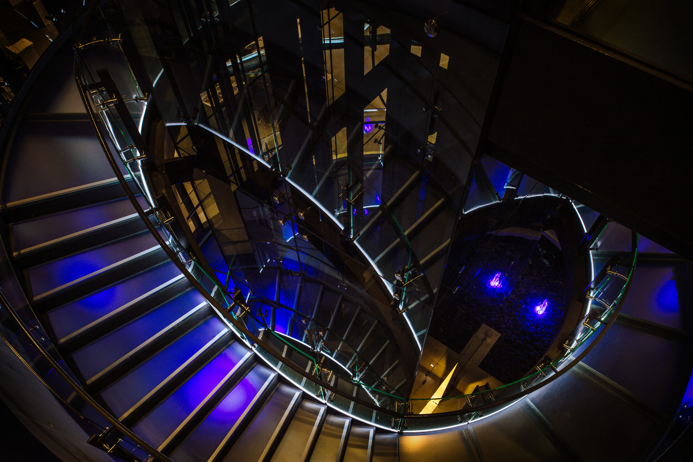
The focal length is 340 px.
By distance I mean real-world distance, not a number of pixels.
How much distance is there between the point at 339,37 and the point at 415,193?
5.12ft

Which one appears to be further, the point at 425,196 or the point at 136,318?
the point at 425,196

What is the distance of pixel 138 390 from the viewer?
2631 millimetres

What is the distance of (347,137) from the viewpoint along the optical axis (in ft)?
10.2

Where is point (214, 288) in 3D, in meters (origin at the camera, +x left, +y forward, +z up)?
(1.15, 3.01, -0.51)

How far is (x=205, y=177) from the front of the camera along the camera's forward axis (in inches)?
148

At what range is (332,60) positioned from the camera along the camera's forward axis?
2.77m

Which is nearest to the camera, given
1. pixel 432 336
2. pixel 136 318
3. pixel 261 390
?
pixel 136 318

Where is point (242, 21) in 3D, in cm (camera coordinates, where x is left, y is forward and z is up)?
(86, 284, 172)

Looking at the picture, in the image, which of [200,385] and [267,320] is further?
[267,320]

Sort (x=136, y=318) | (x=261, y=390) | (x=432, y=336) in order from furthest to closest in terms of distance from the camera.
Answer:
1. (x=432, y=336)
2. (x=261, y=390)
3. (x=136, y=318)

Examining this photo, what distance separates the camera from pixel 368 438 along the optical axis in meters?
3.76

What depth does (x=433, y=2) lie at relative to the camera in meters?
2.24

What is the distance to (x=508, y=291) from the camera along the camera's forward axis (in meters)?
6.06

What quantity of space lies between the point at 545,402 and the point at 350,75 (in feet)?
13.2

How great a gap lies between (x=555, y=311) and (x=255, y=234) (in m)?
5.00

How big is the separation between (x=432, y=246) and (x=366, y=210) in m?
0.79

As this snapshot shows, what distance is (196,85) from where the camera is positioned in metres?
3.38

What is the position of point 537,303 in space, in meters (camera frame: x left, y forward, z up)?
(-3.24, 5.85, -1.23)

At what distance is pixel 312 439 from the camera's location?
3365 millimetres

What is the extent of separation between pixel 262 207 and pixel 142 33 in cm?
189

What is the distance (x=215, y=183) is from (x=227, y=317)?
5.06 ft
